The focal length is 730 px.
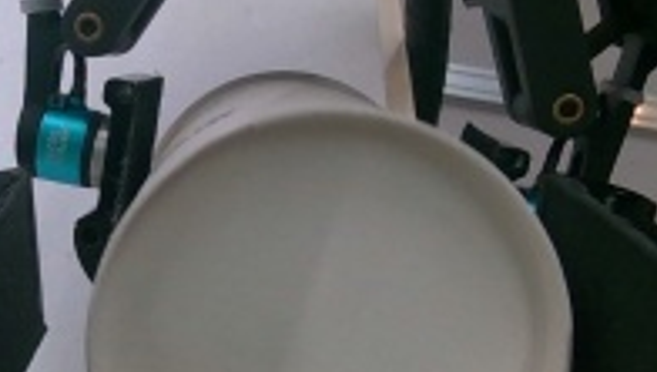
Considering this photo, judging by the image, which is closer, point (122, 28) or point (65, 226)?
point (122, 28)

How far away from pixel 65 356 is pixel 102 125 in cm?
10.9

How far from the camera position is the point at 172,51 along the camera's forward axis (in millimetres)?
308

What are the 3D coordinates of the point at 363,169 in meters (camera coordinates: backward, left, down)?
(-0.080, -0.003, -0.002)

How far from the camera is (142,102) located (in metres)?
0.132

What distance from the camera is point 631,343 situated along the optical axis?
0.087 metres

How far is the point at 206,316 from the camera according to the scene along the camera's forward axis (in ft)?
0.258

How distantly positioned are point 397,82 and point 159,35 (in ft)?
0.344

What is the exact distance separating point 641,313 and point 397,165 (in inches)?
1.27

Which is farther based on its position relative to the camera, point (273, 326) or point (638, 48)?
point (638, 48)

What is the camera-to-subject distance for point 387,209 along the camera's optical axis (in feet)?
0.265

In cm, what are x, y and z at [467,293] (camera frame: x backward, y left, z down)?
(-8.3, -1.5, 1.2)

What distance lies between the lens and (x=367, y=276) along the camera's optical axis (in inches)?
3.19

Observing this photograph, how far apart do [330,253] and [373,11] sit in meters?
0.283

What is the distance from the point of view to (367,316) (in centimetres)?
8.2

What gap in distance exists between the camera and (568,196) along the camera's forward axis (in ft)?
0.331

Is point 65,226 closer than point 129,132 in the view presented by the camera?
No

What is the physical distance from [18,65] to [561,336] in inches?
10.40

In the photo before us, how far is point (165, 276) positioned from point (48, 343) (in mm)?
156

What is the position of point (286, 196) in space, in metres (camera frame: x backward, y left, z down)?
(-0.079, 0.005, 0.001)

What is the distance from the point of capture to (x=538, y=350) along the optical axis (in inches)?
3.33

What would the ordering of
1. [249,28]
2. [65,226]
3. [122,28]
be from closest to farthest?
1. [122,28]
2. [65,226]
3. [249,28]

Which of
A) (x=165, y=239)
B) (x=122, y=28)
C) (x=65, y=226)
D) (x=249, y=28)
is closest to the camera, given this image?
(x=165, y=239)
